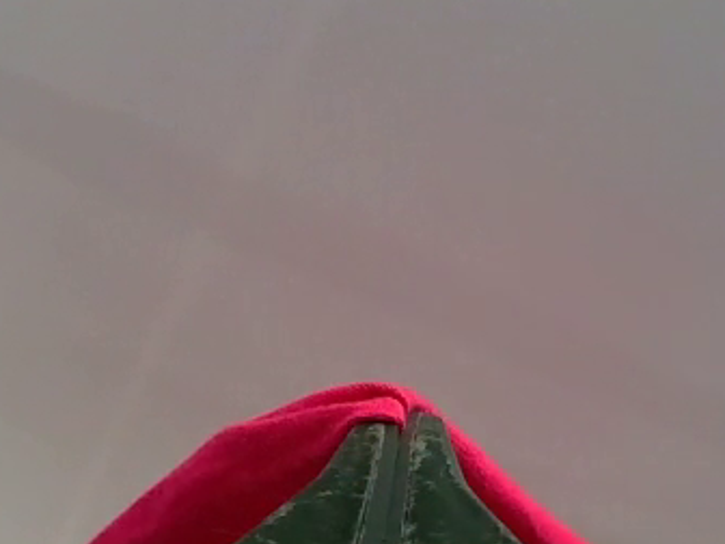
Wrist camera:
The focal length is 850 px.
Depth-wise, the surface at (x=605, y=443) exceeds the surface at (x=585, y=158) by 4.5 inches.
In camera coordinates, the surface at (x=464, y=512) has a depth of 3.7 inches.
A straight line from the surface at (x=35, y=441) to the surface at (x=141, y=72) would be 12.4 inches long.
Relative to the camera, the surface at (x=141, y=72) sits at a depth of 24.4 inches.
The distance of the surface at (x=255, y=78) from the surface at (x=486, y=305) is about 10.4 inches.
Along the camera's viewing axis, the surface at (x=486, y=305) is 28.5 inches out.
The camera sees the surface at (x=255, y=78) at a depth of 24.9 inches.
